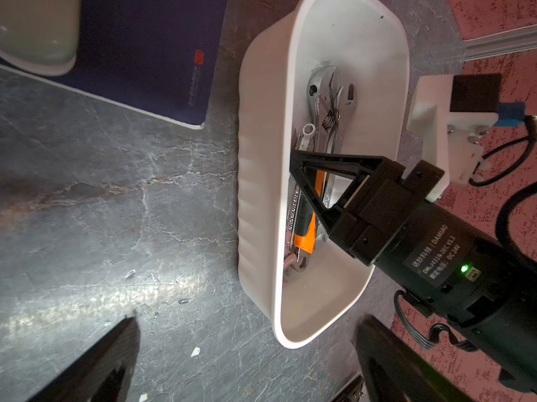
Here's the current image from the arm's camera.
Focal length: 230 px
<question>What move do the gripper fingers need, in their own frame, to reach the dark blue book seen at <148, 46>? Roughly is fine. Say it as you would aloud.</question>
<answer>fifty-five millimetres left, one hundred two millimetres up and eighty-five millimetres forward</answer>
